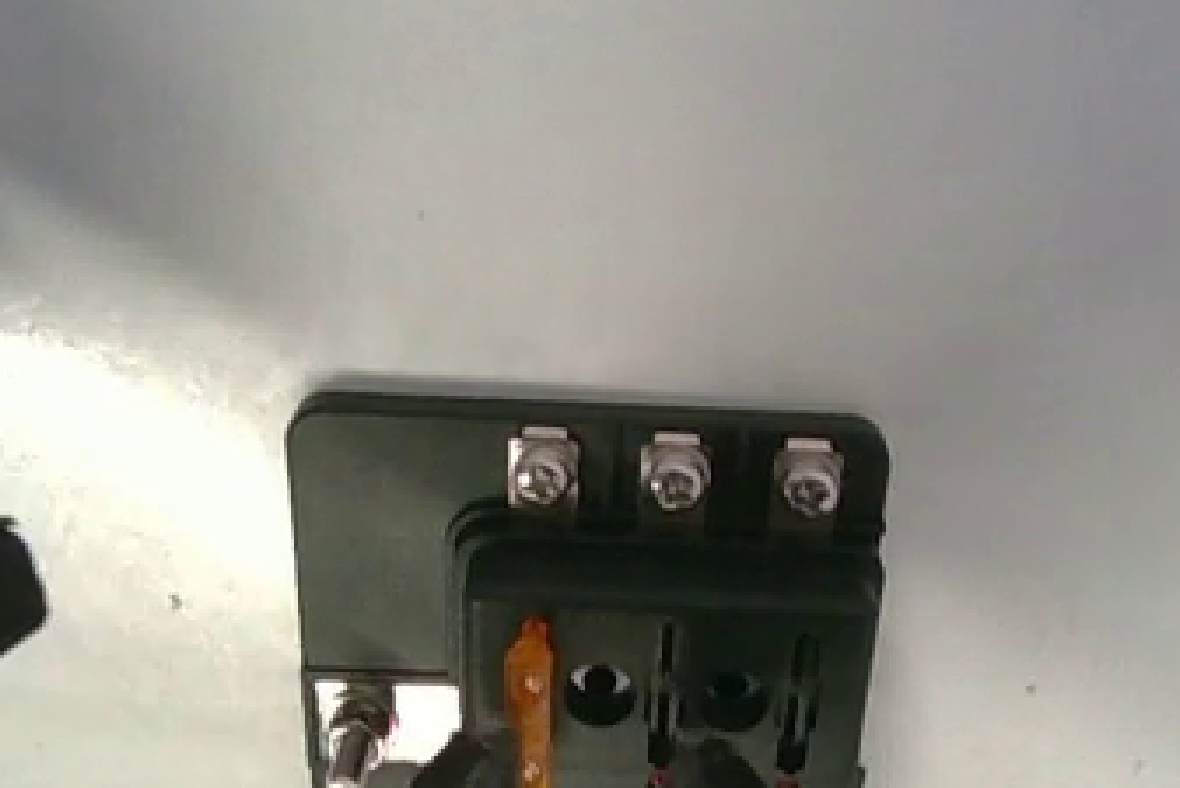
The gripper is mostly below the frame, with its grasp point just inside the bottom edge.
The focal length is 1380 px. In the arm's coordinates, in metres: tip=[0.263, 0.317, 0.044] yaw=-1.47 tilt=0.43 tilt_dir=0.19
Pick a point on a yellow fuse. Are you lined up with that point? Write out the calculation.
Yellow fuse: pixel (530, 649)
Where the gripper would land: (571, 710)
Offset right in the image ≈ -0.004 m
Offset up in the image ≈ 0.009 m
Image right, in the arm's axes = (cos(yaw), sin(yaw)) = (cos(-1.47), sin(-1.47)) = (0.101, -0.995)
Image up, in the arm's axes = (-sin(yaw), cos(yaw)) = (0.995, 0.101)
Move = offset right × image right + offset up × image up = -0.004 × (0.101, -0.995) + 0.009 × (0.995, 0.101) = (0.009, 0.005) m
Goal = tip + move = (0.263, 0.317) + (0.009, 0.005) = (0.272, 0.322) m
Distance to move = √(0.009² + 0.005²) = 0.010 m
Lined up (within 0.02 m)? 0.010 < 0.02, so yes
